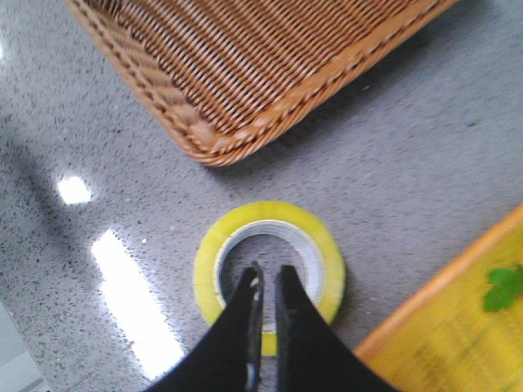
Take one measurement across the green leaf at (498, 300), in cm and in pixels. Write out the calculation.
Physical size ≈ 1.7 cm
Opposite edges: (495, 288), (501, 309)
Size in pixels = √((501 - 495)² + (309 - 288)²) = 22 px
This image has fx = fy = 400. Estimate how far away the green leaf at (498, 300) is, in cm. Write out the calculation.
Depth = focal length × physical size / size in pixels = 400 × 1.7 / 22 = 30.9 cm
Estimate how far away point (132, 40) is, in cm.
36.4
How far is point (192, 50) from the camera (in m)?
0.374
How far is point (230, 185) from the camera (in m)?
0.356
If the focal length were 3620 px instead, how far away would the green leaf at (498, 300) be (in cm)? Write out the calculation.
Depth = focal length × physical size / size in pixels = 3620 × 1.7 / 22 = 279.7 cm
